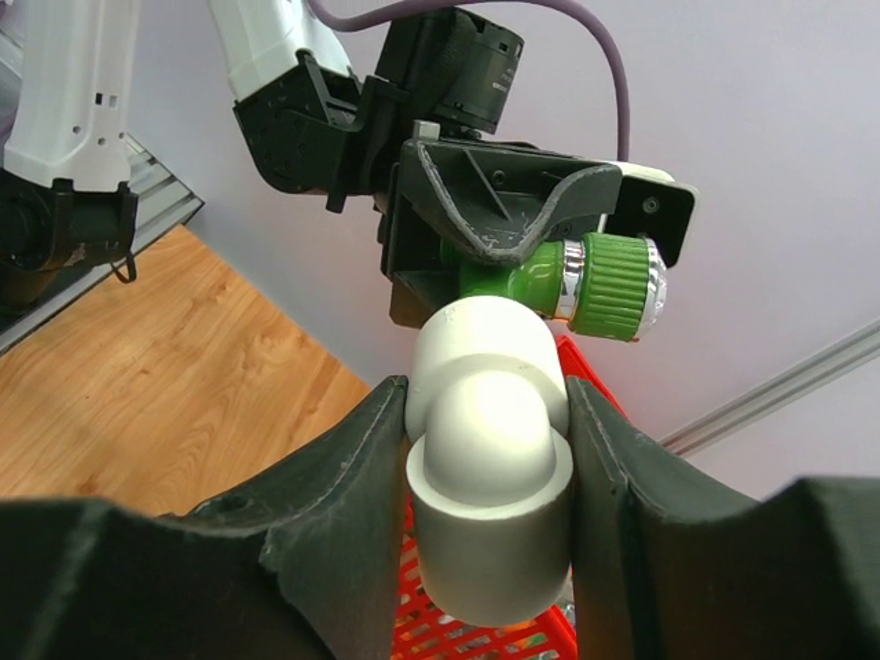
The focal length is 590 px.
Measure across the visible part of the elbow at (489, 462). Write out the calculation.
Actual span: about 7.1 cm
Opposite edges: (489, 297), (489, 626)
Apparent span = 626 - 297 = 329 px
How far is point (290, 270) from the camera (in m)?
0.82
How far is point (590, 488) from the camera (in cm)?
10.3
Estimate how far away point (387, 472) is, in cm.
11.3
